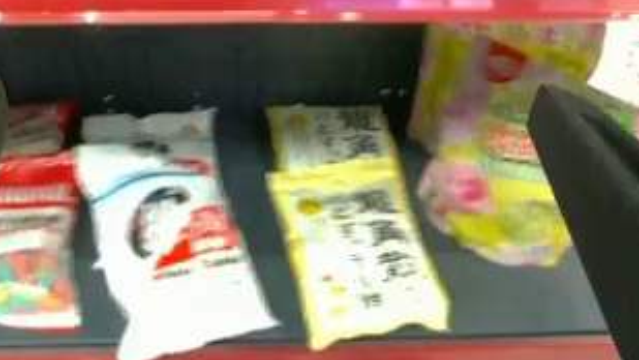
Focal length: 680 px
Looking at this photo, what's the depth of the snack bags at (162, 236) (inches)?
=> 22.4 inches
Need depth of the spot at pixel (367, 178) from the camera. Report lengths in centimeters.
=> 67.4 centimeters
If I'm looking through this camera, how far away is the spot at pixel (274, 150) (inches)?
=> 27.5 inches
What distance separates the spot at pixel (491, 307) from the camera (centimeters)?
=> 63.4 centimeters
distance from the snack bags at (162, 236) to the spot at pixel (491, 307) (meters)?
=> 0.294 meters
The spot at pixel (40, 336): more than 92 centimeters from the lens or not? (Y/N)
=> N
